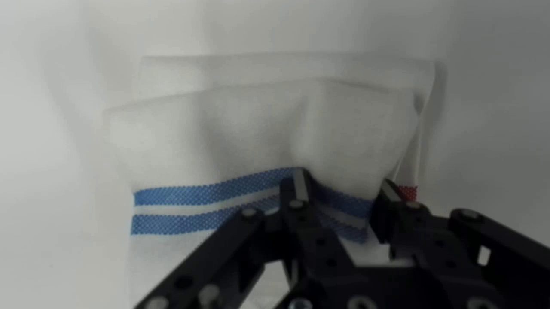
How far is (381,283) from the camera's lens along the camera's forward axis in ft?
0.292

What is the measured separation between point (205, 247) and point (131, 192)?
0.126 metres

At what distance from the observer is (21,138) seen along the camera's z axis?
7.52 inches

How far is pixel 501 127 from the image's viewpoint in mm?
177

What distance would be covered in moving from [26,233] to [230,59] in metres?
0.192

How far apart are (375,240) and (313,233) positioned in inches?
2.83

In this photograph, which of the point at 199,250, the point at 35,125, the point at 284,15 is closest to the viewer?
the point at 199,250

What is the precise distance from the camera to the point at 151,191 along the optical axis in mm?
180

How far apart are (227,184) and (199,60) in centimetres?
6.8

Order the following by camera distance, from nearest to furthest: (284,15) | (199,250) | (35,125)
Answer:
(199,250)
(284,15)
(35,125)

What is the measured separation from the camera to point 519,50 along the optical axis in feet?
0.531

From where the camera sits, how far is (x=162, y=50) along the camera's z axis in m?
0.167

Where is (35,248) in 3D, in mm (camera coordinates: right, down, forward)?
(-173, 67, 228)

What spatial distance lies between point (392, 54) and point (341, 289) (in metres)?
0.130

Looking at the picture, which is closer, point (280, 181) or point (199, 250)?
point (199, 250)

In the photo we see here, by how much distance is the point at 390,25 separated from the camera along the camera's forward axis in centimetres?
15.9

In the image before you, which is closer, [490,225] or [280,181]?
[490,225]

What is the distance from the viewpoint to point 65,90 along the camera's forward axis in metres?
0.177

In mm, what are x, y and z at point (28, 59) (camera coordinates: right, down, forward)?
(-134, -52, 171)

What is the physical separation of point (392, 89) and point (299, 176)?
67 mm

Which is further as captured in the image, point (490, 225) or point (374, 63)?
point (374, 63)

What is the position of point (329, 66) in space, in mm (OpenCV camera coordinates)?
(28, -47, 164)

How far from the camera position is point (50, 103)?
181 mm
